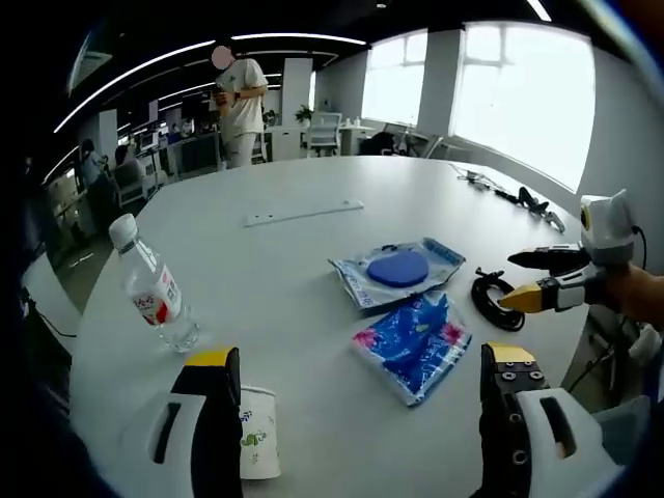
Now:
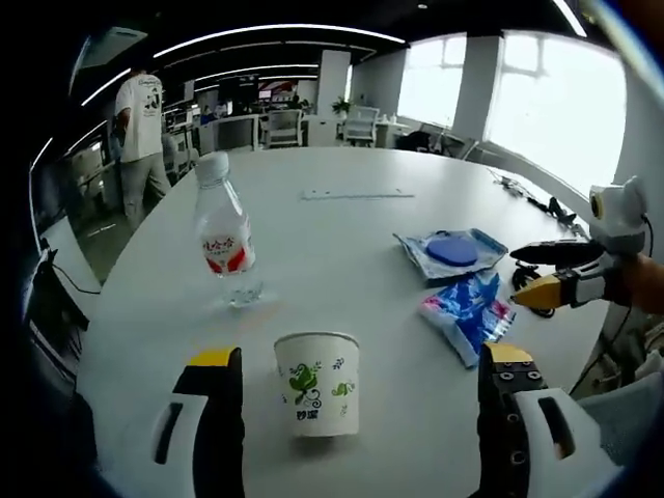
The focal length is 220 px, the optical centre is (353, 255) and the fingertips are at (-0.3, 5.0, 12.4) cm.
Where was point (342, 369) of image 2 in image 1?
[251, 421]
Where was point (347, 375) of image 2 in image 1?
[256, 426]
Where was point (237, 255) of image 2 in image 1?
[160, 309]
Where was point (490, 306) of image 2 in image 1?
[439, 331]
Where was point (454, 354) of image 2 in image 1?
[391, 393]
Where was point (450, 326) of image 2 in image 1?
[380, 366]
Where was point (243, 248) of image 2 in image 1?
[164, 302]
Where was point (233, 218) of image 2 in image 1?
[150, 275]
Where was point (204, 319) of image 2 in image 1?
[155, 364]
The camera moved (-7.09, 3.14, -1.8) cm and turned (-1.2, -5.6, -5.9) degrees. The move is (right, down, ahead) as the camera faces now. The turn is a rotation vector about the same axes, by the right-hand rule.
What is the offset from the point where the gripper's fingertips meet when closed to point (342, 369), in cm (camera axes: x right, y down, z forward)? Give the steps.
Match in image 1: (251, 421)
Lens distortion: too large to triangulate
Estimated depth ≈ 14.7 cm
Right of the camera ≈ -0.8 cm
Down from the camera ≈ 8.4 cm
Offset = (right, down, depth) − fingertips = (-0.8, 8.4, 14.7) − (-0.3, 5.0, 12.4) = (-0.5, 3.4, 2.3) cm
Between the fingers? no
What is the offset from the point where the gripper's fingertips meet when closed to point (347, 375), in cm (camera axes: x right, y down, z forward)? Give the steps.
Match in image 1: (256, 426)
Lens distortion: too large to triangulate
Estimated depth ≈ 14.7 cm
Right of the camera ≈ -0.5 cm
Down from the camera ≈ 8.9 cm
Offset = (right, down, depth) − fingertips = (-0.5, 8.9, 14.7) − (-0.3, 5.0, 12.4) = (-0.2, 3.9, 2.3) cm
Between the fingers? no
